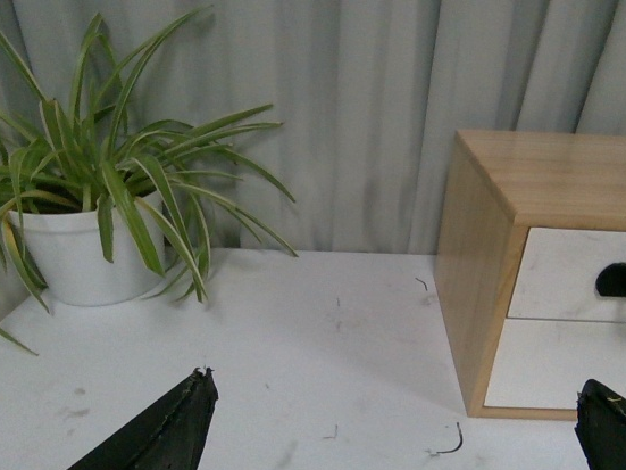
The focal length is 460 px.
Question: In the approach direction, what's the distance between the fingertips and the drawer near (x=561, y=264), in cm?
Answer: 22.2 cm

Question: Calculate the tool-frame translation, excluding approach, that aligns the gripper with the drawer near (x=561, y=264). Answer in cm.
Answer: Right by 15.2 cm and down by 9.0 cm

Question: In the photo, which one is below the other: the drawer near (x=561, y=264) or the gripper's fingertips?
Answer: The gripper's fingertips

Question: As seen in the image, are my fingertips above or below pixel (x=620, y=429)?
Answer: Above

